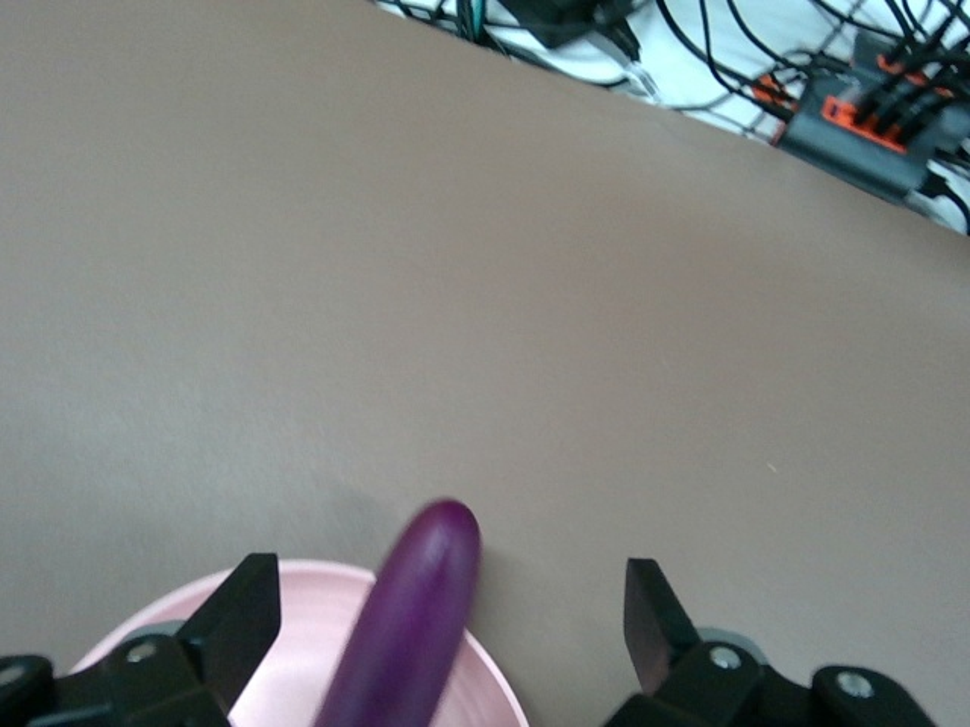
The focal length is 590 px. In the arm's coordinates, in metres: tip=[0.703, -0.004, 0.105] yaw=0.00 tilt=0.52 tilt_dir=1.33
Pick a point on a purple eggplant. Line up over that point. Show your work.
Purple eggplant: pixel (405, 639)
Going straight down, the gripper lands at: (443, 599)
Offset right in the image: about -0.012 m
Offset up in the image: about -0.013 m
Image right, in the arm's axes = (cos(yaw), sin(yaw)) = (cos(0.00), sin(0.00)) = (1.000, 0.000)
Image up, in the arm's axes = (-sin(yaw), cos(yaw)) = (0.000, 1.000)
Move = offset right * image right + offset up * image up = -0.012 * (1.000, 0.000) + (-0.013) * (0.000, 1.000) = (-0.012, -0.013) m
New position = tip + move = (0.703, -0.004) + (-0.012, -0.013) = (0.691, -0.017) m
Distance to move = sqrt((-0.012)^2 + (-0.013)^2) = 0.018 m
Lined up before moving (within 0.02 m)? 0.018 < 0.02, so yes
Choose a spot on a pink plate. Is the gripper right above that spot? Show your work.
Pink plate: pixel (322, 594)
Going straight down, the gripper lands at: (443, 599)
Offset right in the image: about -0.048 m
Offset up in the image: about 0.005 m
Image right, in the arm's axes = (cos(yaw), sin(yaw)) = (cos(0.00), sin(0.00)) = (1.000, 0.000)
Image up, in the arm's axes = (-sin(yaw), cos(yaw)) = (0.000, 1.000)
Move = offset right * image right + offset up * image up = -0.048 * (1.000, 0.000) + 0.005 * (0.000, 1.000) = (-0.048, 0.005) m
New position = tip + move = (0.703, -0.004) + (-0.048, 0.005) = (0.655, 0.001) m
Distance to move = sqrt((-0.048)^2 + 0.005^2) = 0.048 m
Lined up (within 0.02 m)? 0.048 >= 0.02, so no
